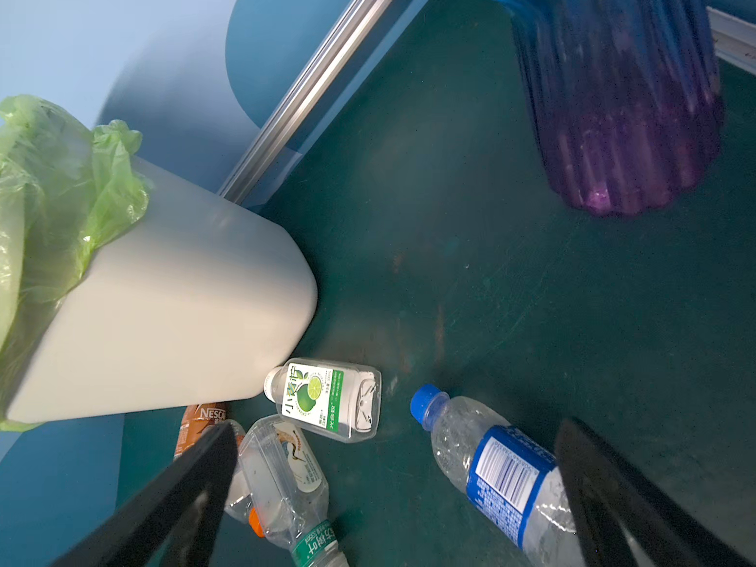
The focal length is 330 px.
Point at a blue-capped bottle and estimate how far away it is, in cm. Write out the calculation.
Position in the image: (497, 466)
Opposite edges: (473, 504), (535, 443)
Size in pixels = sqrt((535 - 473)**2 + (504 - 443)**2) = 87 px
True size ~ 5.5 cm
Depth = focal length * true size / size in pixels = 330 * 5.5 / 87 = 20.9 cm
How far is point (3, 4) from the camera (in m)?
0.335
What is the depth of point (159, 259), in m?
0.286
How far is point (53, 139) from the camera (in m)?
0.263
